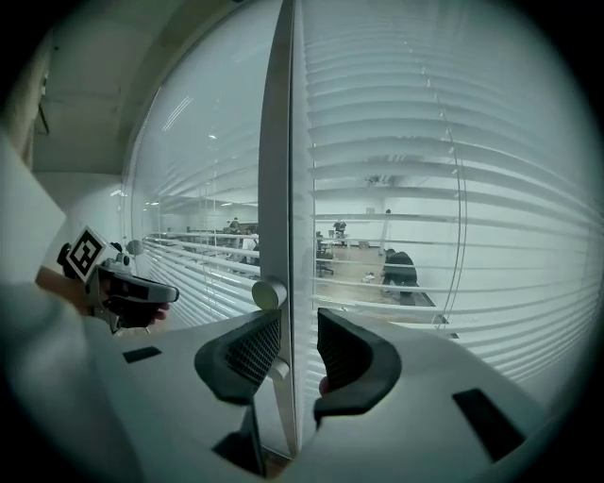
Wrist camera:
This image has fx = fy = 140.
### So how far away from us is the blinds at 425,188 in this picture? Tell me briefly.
From where the picture was taken, the blinds at 425,188 is about 10.8 cm away.

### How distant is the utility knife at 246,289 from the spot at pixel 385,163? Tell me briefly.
I can't find the utility knife in this picture.

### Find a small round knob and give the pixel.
267,294

